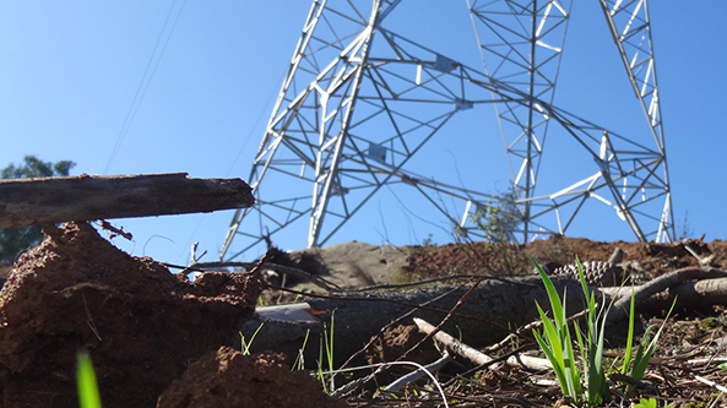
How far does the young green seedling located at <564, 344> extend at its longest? 10.1 centimeters.
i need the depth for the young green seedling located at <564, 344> 50.2 centimeters.
